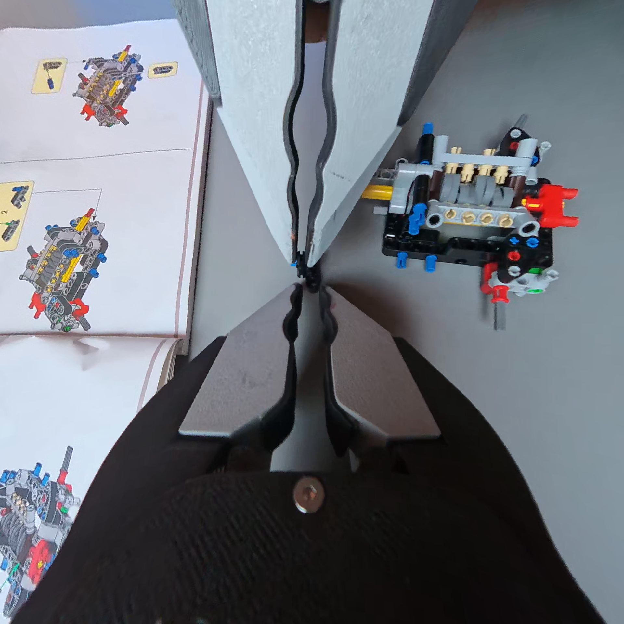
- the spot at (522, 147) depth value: 12.7cm
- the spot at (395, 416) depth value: 6.8cm
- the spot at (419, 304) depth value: 14.8cm
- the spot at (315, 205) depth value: 10.5cm
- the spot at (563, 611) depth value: 4.0cm
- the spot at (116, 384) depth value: 13.0cm
